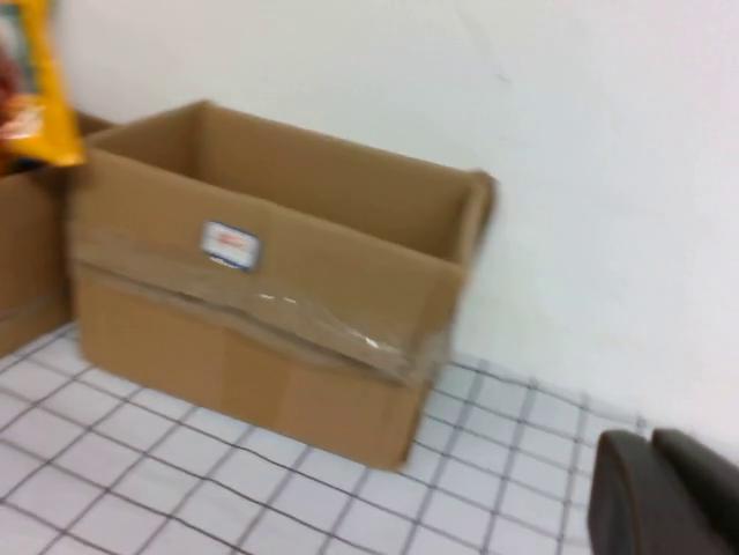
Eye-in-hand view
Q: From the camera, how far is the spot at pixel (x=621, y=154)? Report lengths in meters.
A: It's 0.56 m away.
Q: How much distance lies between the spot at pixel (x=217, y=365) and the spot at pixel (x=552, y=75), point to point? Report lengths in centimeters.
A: Roughly 34 cm.
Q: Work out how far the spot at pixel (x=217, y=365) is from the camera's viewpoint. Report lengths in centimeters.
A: Looks like 52 cm.
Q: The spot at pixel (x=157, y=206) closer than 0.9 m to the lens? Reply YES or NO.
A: YES
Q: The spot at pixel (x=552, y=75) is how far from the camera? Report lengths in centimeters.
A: It's about 54 cm away.
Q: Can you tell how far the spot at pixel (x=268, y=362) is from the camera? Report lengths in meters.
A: Maybe 0.51 m.
